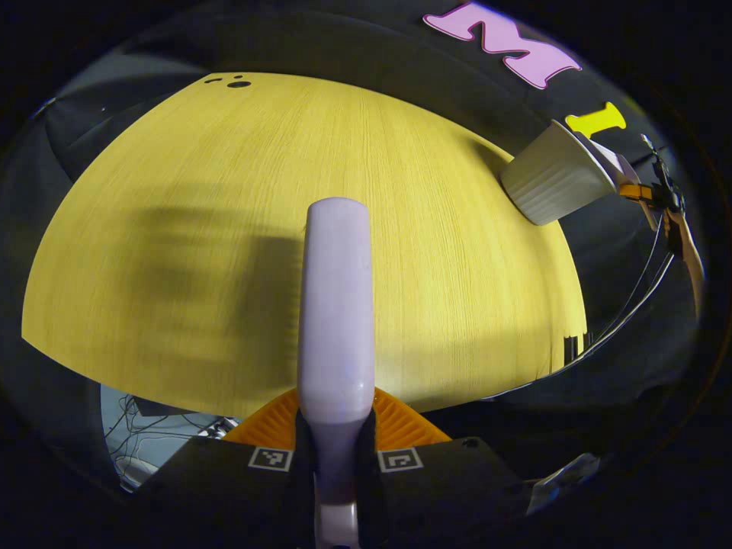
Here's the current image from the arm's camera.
Measure pixel <390, 279> to pixel <324, 366>, straight line.
[a] 16 centimetres [b] 30 centimetres
Answer:
[a] 16 centimetres
Where along the depth axis is pixel <171, 233>, counting from the camera?
[a] 9 centimetres [b] 18 centimetres
Answer:
[b] 18 centimetres
Please report the distance between the lens and pixel <359, 261>.
[a] 12 centimetres [b] 26 centimetres
Answer:
[a] 12 centimetres
